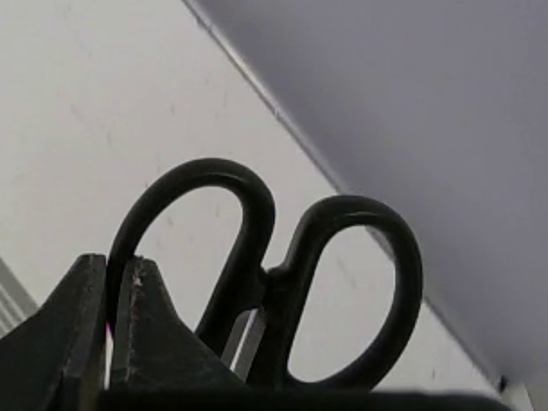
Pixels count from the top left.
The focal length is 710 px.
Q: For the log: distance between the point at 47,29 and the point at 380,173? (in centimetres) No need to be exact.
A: Roughly 33 centimetres in a straight line.
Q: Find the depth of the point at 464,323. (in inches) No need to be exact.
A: Around 28 inches.
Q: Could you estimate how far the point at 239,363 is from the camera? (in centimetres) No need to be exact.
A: Looks like 15 centimetres.
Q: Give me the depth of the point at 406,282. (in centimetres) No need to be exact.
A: The point at 406,282 sits about 16 centimetres away.
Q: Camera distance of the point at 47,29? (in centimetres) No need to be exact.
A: Roughly 52 centimetres from the viewpoint.
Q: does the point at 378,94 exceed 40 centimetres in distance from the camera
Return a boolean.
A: True
